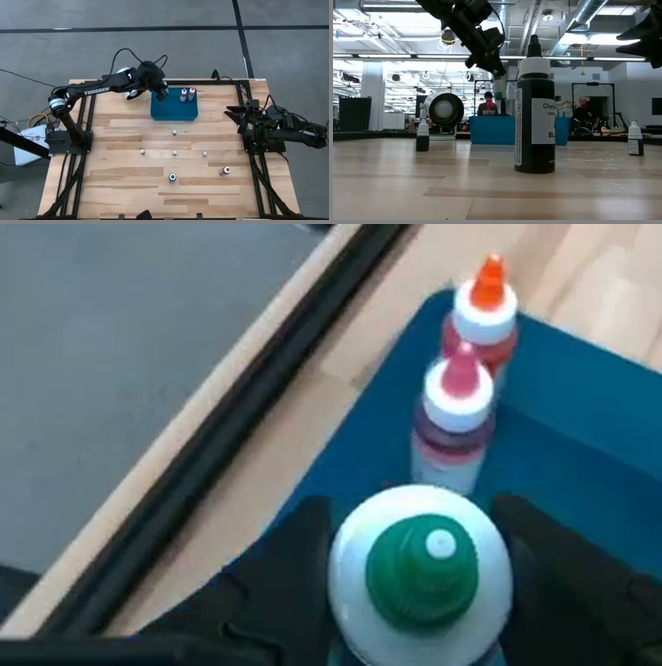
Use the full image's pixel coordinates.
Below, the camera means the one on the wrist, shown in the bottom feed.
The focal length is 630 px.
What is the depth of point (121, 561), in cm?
30.7
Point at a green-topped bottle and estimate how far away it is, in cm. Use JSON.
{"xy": [418, 579], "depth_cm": 7.8}
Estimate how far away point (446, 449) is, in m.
0.27
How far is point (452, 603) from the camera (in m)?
0.08
